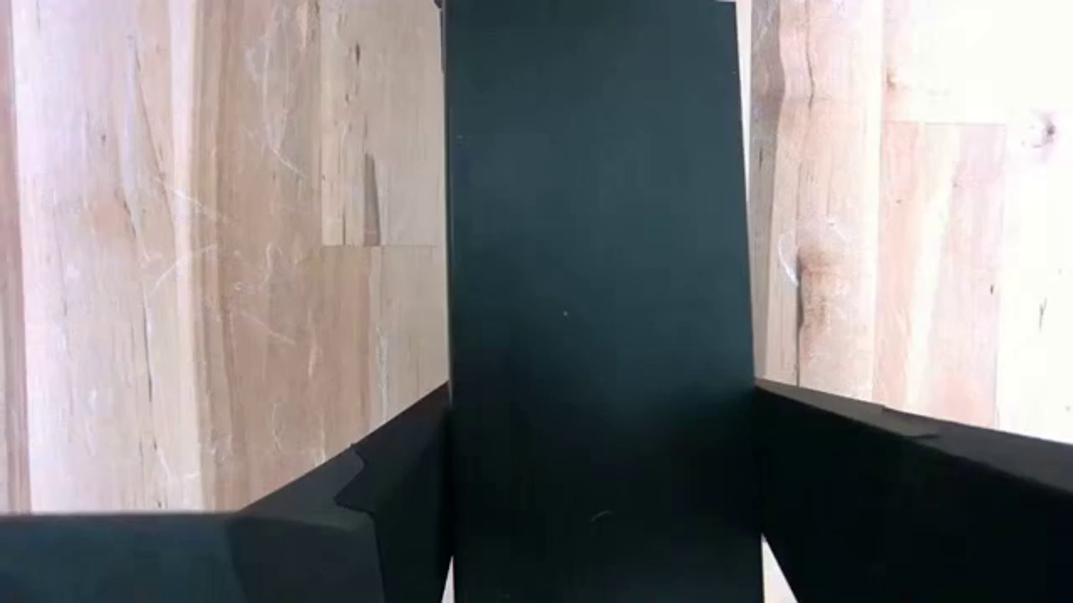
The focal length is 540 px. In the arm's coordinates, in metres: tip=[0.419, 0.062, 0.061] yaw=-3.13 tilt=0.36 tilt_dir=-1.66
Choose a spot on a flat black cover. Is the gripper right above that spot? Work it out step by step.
Flat black cover: at (590, 302)
Going straight down, the gripper lands at: (590, 398)
Error right in the picture ~ -0.004 m
Error up in the picture ~ 0.019 m
Picture right, in the arm's axes = (cos(yaw), sin(yaw)) = (cos(-3.13), sin(-3.13)) = (-1.000, -0.012)
Picture up, in the arm's axes = (-sin(yaw), cos(yaw)) = (0.012, -1.000)
Move = error right * picture right + error up * picture up = -0.004 * (-1.000, -0.012) + 0.019 * (0.012, -1.000) = (0.004, -0.019) m
New position = tip + move = (0.419, 0.062) + (0.004, -0.019) = (0.423, 0.043) m
Length of the move = sqrt(0.004**2 + (-0.019)**2) = 0.019 m
Lined up (within 0.02 m)? 0.019 < 0.02, so yes
